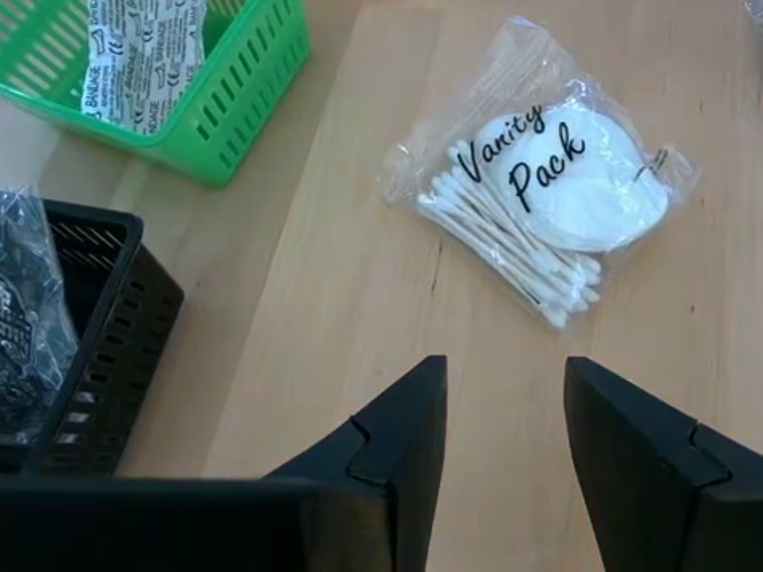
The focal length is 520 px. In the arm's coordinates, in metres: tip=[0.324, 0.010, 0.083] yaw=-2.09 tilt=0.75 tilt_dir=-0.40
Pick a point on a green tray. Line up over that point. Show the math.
Green tray: at (13, 34)
Spot straight below the gripper: (510, 433)
Error right in the picture ≈ -0.236 m
Error up in the picture ≈ 0.190 m
Picture right, in the arm's axes = (cos(yaw), sin(yaw)) = (cos(-2.09), sin(-2.09)) = (-0.496, -0.868)
Picture up, in the arm's axes = (-sin(yaw), cos(yaw)) = (0.868, -0.496)
Move = error right * picture right + error up * picture up = -0.236 * (-0.496, -0.868) + 0.190 * (0.868, -0.496) = (0.282, 0.111) m
Goal = tip + move = (0.324, 0.010) + (0.282, 0.111) = (0.606, 0.121) m
Length of the move = sqrt(0.282^2 + 0.111^2) = 0.303 m
Lined up already (within 0.02 m)? 0.303 >= 0.02, so no
